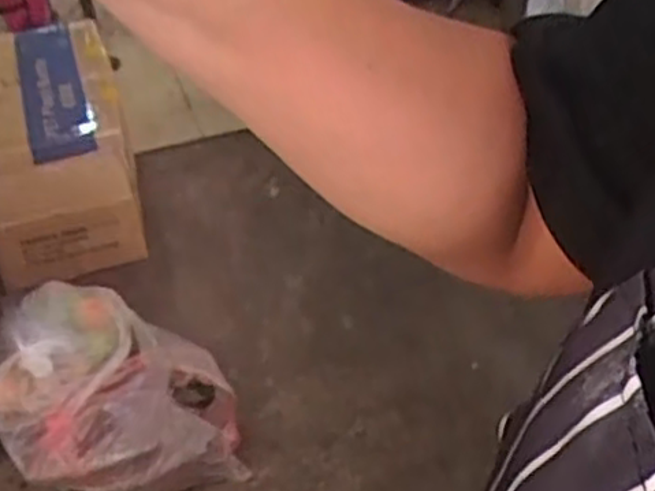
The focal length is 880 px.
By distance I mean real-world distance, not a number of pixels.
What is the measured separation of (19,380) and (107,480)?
0.208m

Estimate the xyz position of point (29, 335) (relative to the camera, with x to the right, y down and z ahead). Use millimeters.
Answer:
(-465, 141, 1380)

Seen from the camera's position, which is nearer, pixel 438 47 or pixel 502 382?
pixel 438 47

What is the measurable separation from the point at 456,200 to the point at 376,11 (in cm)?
7.8

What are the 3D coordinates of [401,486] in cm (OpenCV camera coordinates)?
(12.2, 39.9, 146.0)

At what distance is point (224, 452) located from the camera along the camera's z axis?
4.748ft

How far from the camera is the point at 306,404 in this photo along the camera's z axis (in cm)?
158.1

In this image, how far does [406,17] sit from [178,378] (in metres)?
1.216

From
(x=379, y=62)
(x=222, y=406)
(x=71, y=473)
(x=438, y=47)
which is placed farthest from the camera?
(x=222, y=406)

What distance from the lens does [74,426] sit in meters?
1.346

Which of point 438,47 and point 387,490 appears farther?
point 387,490

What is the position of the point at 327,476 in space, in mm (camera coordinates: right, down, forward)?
(0, 385, 1467)

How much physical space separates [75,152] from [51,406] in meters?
0.493

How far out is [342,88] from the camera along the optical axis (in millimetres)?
265

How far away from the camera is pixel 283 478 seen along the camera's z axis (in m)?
1.485

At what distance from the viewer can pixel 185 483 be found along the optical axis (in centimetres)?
143.4

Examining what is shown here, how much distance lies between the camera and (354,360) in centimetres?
161.9

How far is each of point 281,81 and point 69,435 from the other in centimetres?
120.6

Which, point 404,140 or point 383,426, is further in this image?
point 383,426

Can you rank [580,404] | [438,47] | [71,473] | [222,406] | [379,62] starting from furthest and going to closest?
[222,406] → [71,473] → [438,47] → [379,62] → [580,404]

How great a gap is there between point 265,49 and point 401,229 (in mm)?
105

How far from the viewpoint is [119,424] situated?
1.367 m

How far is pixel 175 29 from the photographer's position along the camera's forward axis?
9.51 inches
